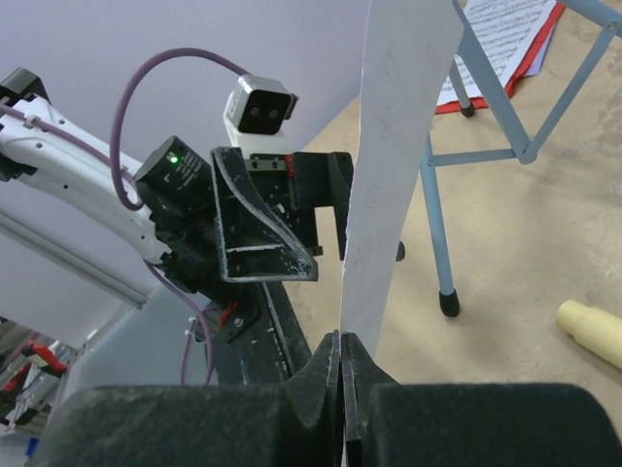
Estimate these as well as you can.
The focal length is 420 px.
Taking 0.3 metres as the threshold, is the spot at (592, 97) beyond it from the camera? Yep.
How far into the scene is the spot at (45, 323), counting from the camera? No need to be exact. Around 113 centimetres.
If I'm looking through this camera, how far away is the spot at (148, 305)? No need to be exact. Around 97 centimetres.
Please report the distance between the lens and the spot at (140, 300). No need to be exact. Around 98 centimetres.
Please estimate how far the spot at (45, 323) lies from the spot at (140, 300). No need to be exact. Around 33 centimetres.
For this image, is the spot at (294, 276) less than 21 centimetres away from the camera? Nope.
